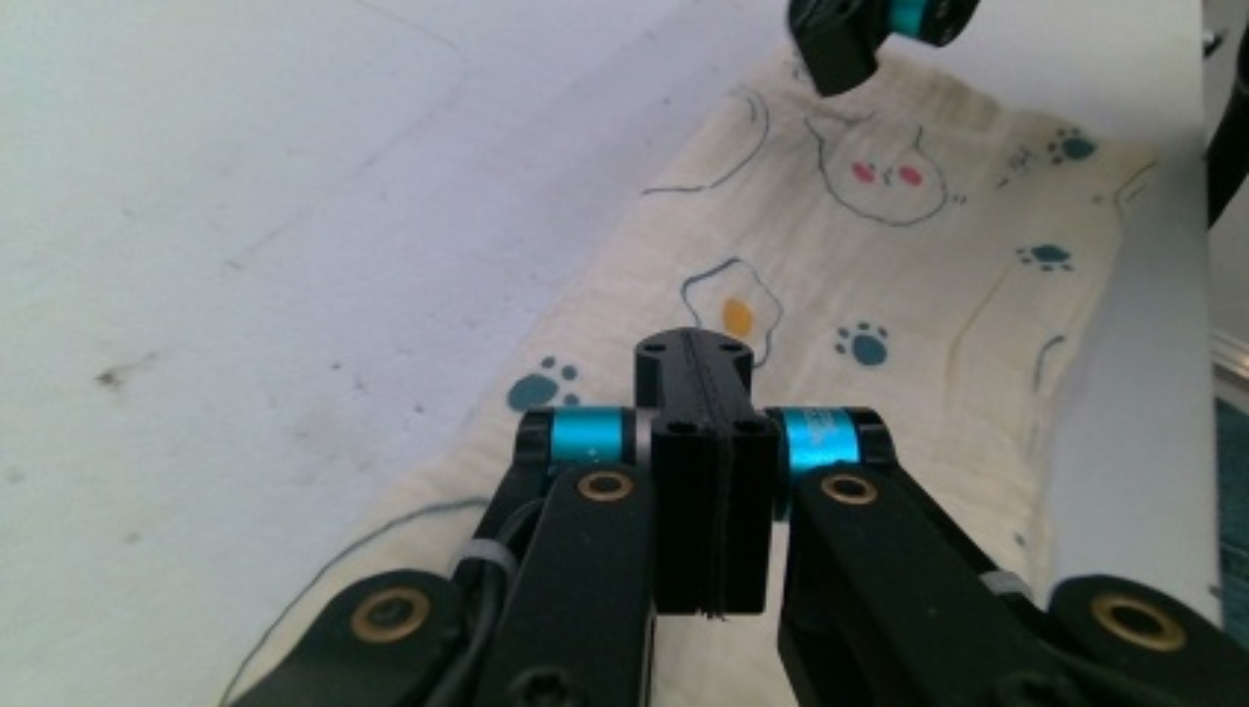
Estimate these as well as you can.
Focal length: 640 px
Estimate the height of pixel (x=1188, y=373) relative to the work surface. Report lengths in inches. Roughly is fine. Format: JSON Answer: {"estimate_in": 0}
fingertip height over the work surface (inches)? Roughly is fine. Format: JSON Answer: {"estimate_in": 2}
